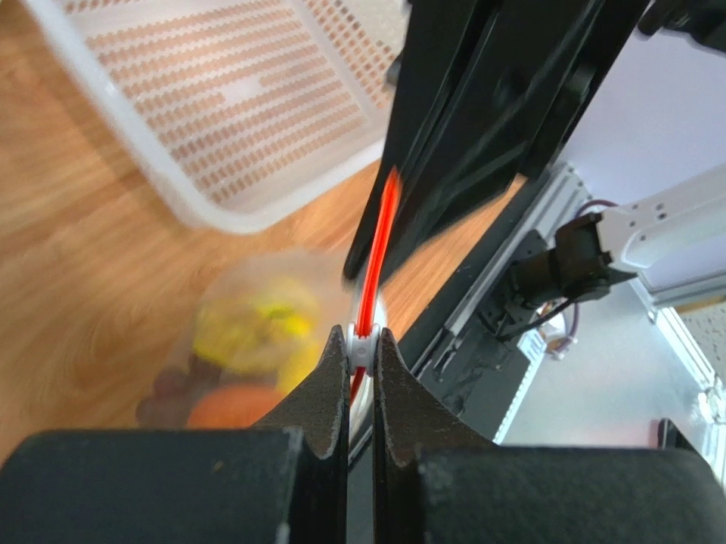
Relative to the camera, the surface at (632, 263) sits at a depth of 19.6 in.
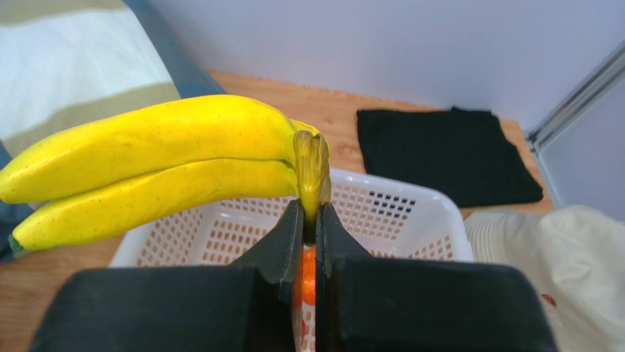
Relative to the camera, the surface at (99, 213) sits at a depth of 5.1 in.
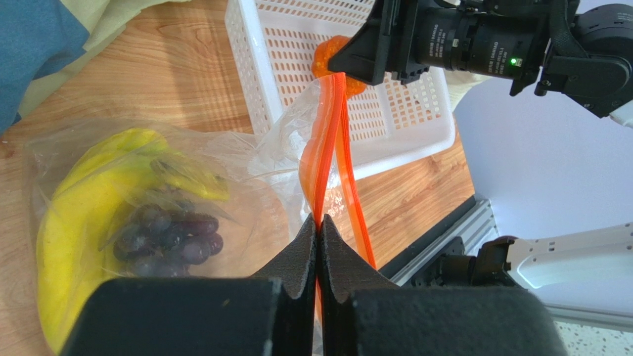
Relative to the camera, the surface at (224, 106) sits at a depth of 14.5 in.
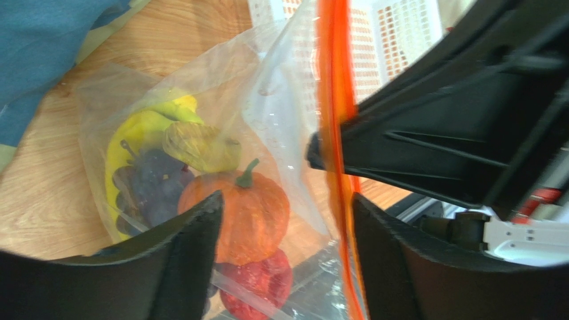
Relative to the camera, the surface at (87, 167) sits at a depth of 10.5 in.
